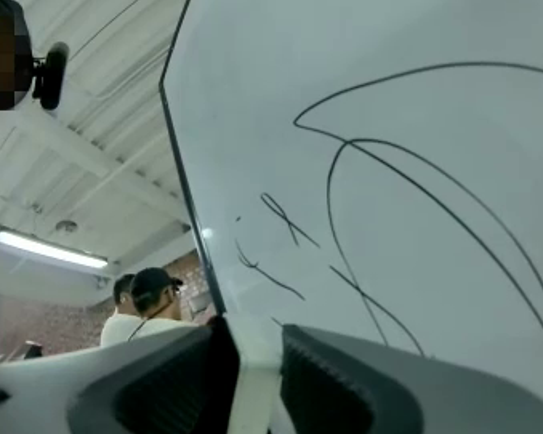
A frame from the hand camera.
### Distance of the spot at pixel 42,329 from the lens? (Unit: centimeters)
320.2cm

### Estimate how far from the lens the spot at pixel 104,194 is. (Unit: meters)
2.041m

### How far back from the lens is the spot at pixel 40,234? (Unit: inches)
77.5in

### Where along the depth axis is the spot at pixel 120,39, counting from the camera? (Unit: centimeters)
111.2cm

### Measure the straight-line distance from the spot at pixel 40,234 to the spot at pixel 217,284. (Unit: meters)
3.006m

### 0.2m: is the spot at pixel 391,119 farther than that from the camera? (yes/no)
No

